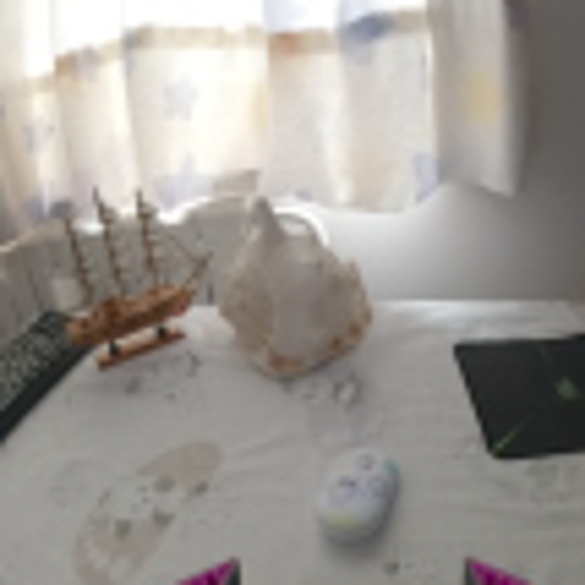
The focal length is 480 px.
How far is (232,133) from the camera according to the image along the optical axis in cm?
86.3

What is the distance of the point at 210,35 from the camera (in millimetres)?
763

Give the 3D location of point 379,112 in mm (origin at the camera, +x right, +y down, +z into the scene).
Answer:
(121, -276, 678)

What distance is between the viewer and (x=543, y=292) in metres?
0.89

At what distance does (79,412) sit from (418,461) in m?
0.41

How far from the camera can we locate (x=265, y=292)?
571 mm

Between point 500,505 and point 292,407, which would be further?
point 292,407

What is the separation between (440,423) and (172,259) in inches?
15.84

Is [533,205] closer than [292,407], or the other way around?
[292,407]

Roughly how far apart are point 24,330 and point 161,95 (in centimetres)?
44.2

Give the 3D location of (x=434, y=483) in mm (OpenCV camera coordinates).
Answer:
(130, 174, 402)

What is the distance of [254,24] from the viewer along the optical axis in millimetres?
752

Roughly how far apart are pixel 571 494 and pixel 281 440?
297 mm

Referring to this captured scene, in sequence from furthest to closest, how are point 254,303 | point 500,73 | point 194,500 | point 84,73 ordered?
point 84,73, point 500,73, point 254,303, point 194,500

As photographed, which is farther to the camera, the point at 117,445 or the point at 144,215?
the point at 144,215

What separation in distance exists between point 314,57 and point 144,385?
0.55 m

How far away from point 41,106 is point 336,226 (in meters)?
0.70

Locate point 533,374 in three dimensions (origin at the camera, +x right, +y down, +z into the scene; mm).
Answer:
(290, 91, 522)

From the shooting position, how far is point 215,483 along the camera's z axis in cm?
43.0

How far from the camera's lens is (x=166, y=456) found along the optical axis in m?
0.47

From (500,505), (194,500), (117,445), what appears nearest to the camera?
(500,505)

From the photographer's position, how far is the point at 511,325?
2.047ft

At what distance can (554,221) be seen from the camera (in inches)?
32.33
